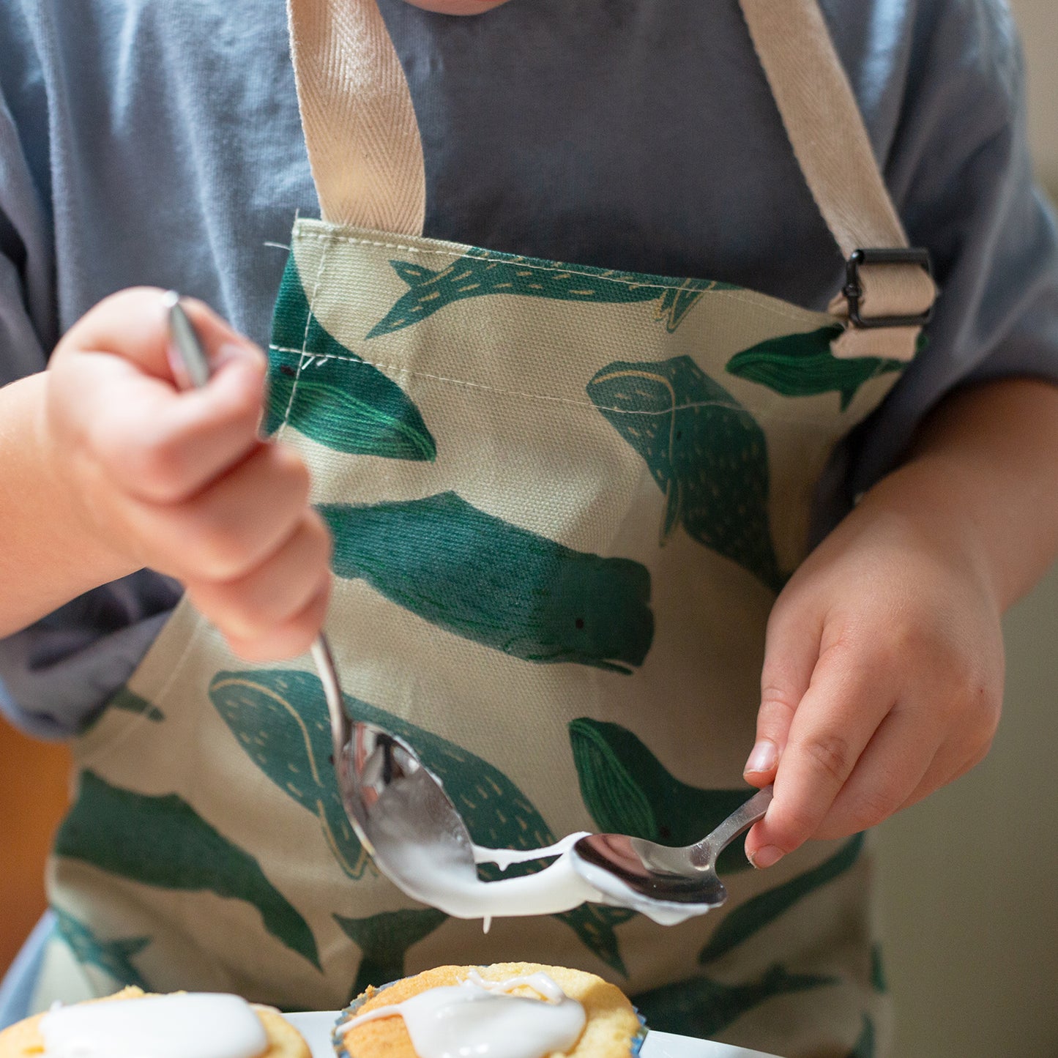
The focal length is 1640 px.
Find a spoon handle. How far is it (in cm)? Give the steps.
Position in the image: (200, 379)
Opposite edges: (168, 293), (346, 741)
Size in pixels = sqrt((346 - 168)^2 + (741 - 293)^2) = 482 px
Real size ≈ 12.4 cm
Distance = focal length * real size / size in pixels = 1640 * 12.4 / 482 = 42.2 cm
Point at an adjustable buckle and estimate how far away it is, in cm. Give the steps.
Position in the image: (884, 259)
Opposite edges: (854, 323), (911, 247)
Size in pixels = sqrt((911 - 854)^2 + (323 - 247)^2) = 95 px
Real size ≈ 3.6 cm
Distance = focal length * real size / size in pixels = 1640 * 3.6 / 95 = 62.1 cm
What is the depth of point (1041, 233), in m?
0.70
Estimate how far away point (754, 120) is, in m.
0.62
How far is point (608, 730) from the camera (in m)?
0.60
